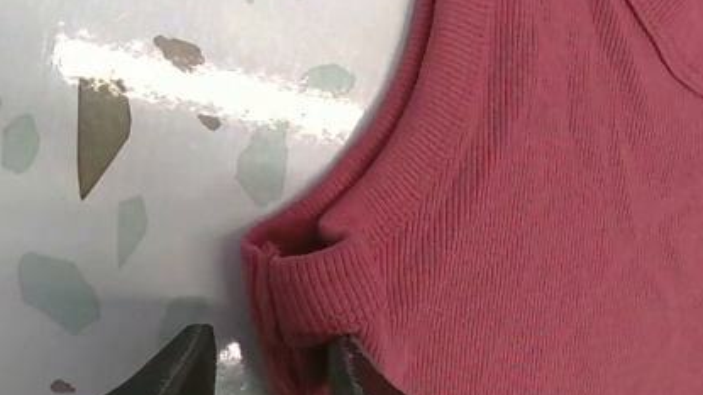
Would you say the red cloth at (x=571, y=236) is left or right of the gripper?
=> Right
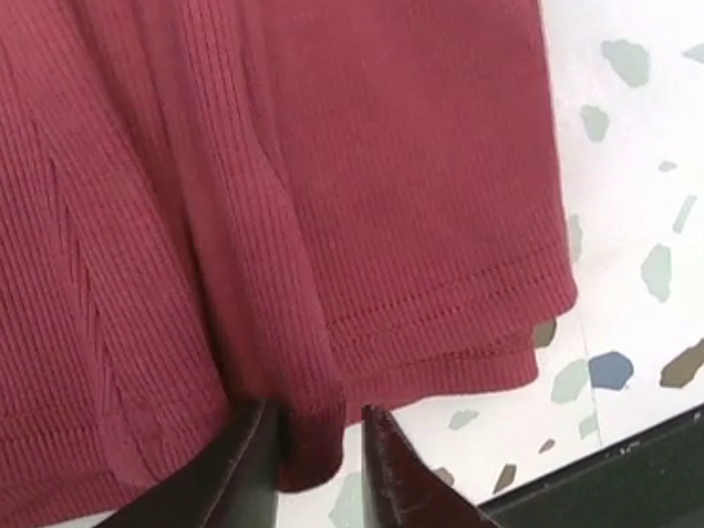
Would you say the red cloth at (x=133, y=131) is left or right of the gripper?
=> Left
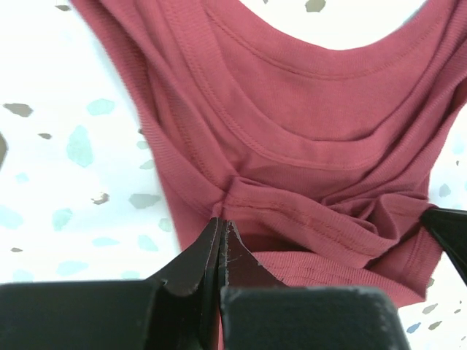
Would you say the red cloth at (x=278, y=134) is left or right of the gripper?
=> Right
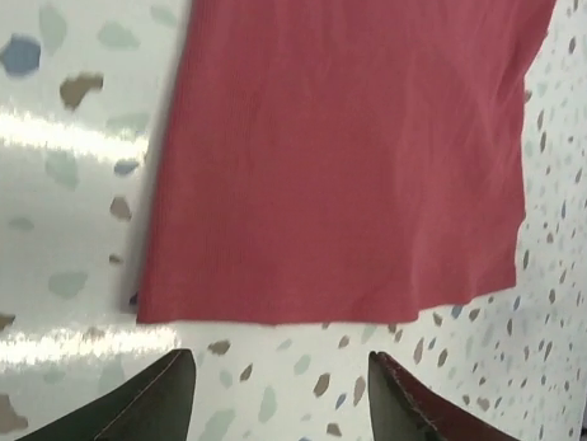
Would you say the red cloth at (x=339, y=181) is left or right of the gripper?
=> Right
